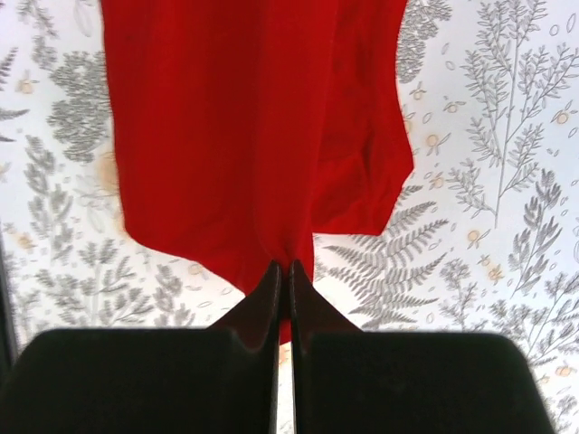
distance camera to the spot at <224, 84> (cm)	24
distance camera to the spot at <564, 151> (cm)	27
distance camera to the spot at <457, 185> (cm)	28
distance camera to the spot at <156, 122> (cm)	25
distance camera to the spot at <563, 256> (cm)	30
distance camera to the spot at <372, 160> (cm)	27
